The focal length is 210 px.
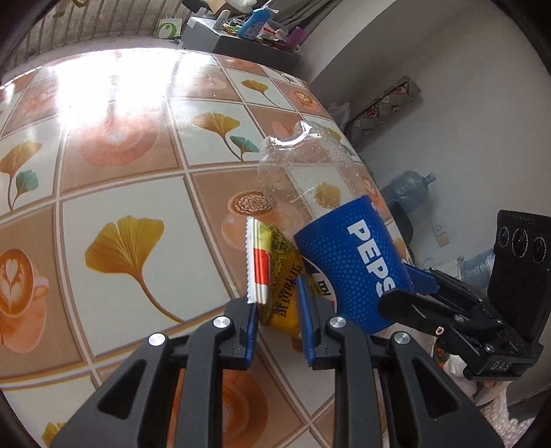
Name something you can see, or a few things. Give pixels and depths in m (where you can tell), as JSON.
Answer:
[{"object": "water jug", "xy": [409, 189]}, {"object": "cluttered cabinet", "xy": [241, 37]}, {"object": "table", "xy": [131, 179], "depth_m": 0.122}, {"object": "yellow snack wrapper", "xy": [275, 272], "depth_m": 0.115}]

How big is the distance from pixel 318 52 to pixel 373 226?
4.414ft

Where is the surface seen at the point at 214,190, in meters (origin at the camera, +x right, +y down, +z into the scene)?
(-0.047, -0.032, 0.157)

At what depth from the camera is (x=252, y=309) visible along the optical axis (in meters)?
0.085

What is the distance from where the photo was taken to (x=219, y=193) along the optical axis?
0.520 feet

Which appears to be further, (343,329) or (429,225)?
(429,225)

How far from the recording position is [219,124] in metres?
0.193

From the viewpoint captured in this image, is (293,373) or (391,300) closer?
(391,300)

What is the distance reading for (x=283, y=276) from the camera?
0.116 meters

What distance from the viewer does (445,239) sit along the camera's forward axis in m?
1.224

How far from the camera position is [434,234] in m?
1.284

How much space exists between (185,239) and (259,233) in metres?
0.053

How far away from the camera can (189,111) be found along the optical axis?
0.180 metres

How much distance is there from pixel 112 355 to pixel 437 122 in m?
1.760

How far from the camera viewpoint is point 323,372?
13.6 centimetres

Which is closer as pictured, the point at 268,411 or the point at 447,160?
the point at 268,411

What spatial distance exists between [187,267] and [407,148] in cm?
165.8

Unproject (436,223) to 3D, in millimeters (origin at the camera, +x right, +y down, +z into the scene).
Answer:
(1210, -59, 1252)
